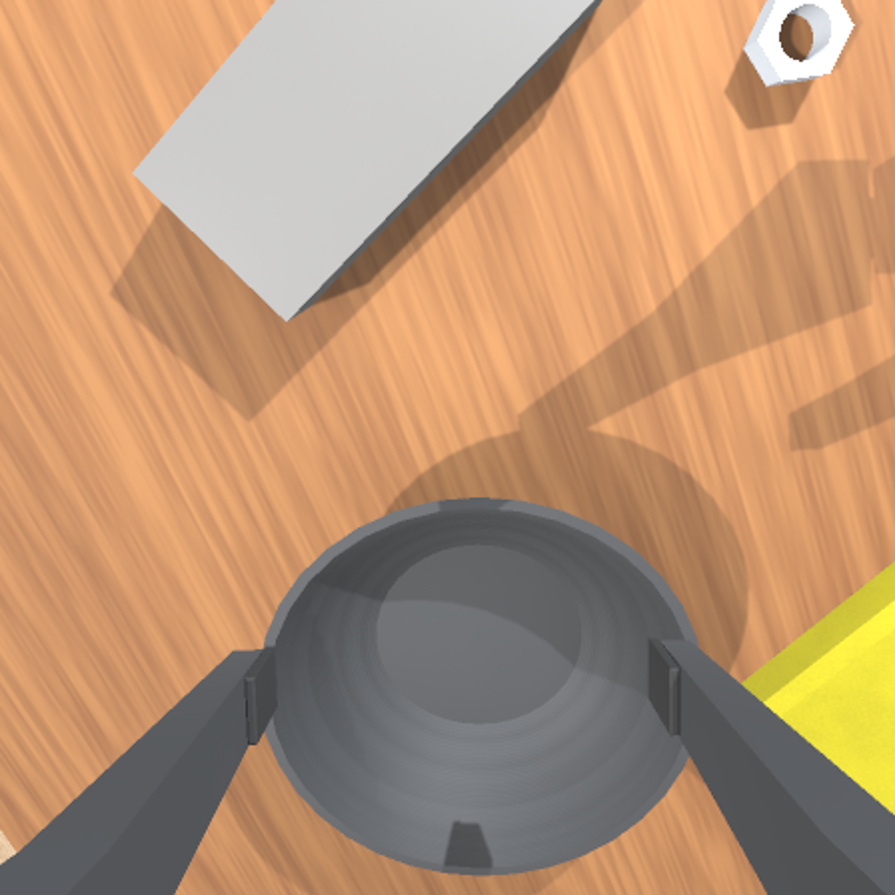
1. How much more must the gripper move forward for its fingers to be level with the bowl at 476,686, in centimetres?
Roughly 10 cm.
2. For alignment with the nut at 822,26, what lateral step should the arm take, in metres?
0.09 m right.
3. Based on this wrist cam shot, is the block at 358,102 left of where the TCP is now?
Yes.
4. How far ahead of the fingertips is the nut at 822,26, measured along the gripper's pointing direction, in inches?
Roughly 2 in.
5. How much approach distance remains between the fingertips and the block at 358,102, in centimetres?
Roughly 4 cm.
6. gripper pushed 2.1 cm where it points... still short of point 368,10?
Yes.
